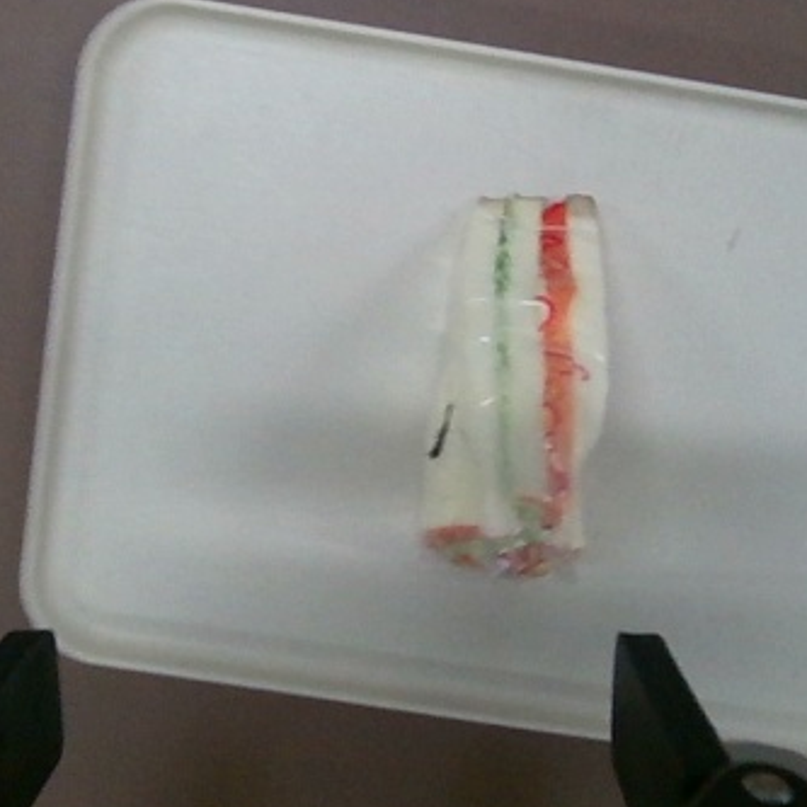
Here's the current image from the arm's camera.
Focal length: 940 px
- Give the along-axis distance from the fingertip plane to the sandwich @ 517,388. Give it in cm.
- 18 centimeters
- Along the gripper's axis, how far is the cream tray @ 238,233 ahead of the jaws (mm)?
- 219 millimeters
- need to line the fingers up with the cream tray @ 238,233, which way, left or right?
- left
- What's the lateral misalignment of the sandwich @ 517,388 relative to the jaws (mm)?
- 51 millimeters to the right
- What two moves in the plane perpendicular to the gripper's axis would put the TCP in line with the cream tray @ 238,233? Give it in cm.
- 6 centimeters to the left, 6 centimeters up
